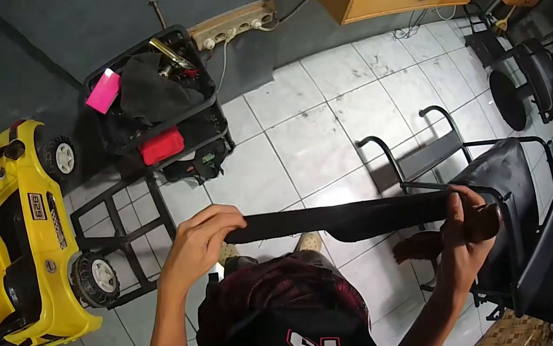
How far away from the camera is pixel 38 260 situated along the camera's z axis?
39.6 cm

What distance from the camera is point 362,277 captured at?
1.274 m

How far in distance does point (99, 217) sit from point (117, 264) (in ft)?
0.938

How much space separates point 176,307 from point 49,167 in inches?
24.71

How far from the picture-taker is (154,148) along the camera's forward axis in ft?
3.016

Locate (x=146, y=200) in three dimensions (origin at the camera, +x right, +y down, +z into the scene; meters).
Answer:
(-0.671, 0.136, 1.256)

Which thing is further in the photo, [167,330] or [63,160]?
[63,160]

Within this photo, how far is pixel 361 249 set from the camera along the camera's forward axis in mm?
1274

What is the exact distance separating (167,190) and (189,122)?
38.6 cm

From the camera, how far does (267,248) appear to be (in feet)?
4.097

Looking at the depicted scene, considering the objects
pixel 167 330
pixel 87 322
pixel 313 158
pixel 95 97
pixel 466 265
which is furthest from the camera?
pixel 313 158

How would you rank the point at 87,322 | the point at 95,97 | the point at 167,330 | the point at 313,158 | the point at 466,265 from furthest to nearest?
the point at 313,158
the point at 95,97
the point at 87,322
the point at 167,330
the point at 466,265

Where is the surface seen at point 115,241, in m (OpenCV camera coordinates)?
(-0.837, 0.350, 1.173)

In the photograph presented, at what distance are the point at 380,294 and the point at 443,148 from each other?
82.1 cm

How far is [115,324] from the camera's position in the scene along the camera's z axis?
3.685 feet

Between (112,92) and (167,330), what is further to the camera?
(112,92)

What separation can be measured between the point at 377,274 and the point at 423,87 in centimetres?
114.7

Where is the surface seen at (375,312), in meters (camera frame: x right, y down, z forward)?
(0.545, 0.723, 1.205)

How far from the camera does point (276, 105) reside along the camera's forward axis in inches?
54.52

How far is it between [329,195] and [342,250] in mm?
283

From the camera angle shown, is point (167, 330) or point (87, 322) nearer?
point (167, 330)

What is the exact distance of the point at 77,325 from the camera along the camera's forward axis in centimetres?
43.3

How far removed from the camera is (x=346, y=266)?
4.182 feet
